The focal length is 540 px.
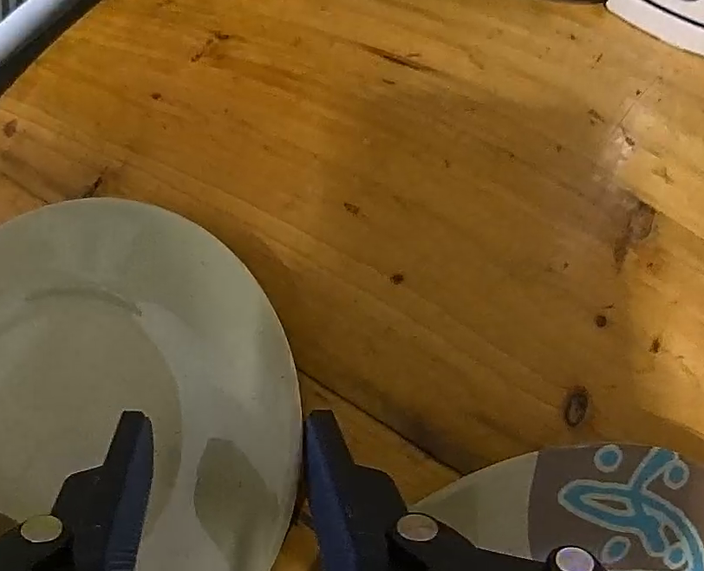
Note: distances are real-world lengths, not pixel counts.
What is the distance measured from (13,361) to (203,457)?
0.247 ft

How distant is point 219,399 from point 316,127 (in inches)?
3.97

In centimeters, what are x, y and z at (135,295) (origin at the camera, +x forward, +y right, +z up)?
(14.4, -6.2, -0.3)

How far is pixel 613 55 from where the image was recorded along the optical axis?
0.189m

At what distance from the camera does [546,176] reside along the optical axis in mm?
165

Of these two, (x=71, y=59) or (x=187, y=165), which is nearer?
(x=187, y=165)

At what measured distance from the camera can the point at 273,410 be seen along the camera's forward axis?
0.391 feet

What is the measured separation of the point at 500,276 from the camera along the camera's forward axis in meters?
0.152

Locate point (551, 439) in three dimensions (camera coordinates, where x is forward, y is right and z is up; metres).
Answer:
(0.131, 0.055, -0.040)

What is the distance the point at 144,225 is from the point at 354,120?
0.081 metres

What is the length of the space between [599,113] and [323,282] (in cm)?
12.2

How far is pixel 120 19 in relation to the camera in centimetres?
22.4

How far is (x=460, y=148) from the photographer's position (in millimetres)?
172

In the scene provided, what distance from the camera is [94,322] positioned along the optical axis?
0.145 meters

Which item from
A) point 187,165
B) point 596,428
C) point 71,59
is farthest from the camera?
point 71,59

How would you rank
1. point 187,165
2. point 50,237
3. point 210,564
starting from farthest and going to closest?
1. point 187,165
2. point 50,237
3. point 210,564

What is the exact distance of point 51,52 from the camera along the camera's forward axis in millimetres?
220

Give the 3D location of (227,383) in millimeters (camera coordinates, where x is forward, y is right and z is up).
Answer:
(126, -30, -24)

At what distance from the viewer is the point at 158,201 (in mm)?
172

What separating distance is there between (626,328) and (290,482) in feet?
0.341

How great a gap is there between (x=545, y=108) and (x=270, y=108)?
0.332ft

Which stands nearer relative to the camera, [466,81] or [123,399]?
[123,399]
